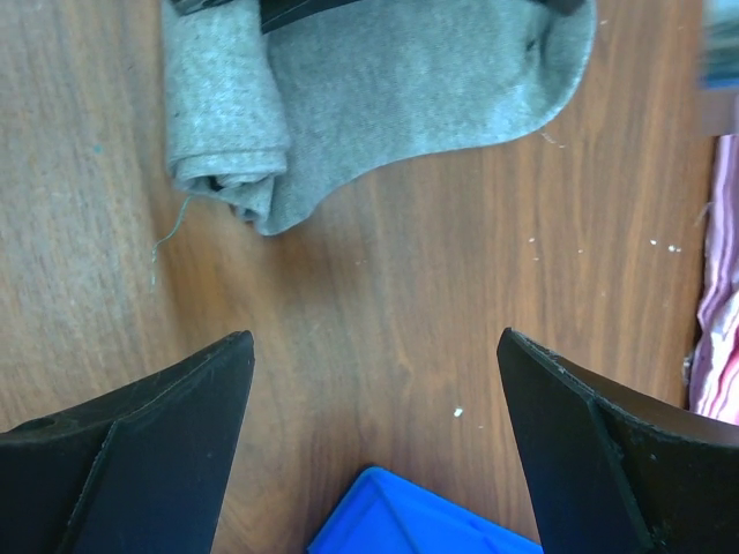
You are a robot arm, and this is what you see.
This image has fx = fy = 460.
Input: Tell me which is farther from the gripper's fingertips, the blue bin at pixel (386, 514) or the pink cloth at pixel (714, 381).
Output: The pink cloth
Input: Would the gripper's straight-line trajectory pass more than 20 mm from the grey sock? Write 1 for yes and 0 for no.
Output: 1
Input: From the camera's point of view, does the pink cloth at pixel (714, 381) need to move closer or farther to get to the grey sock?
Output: Closer
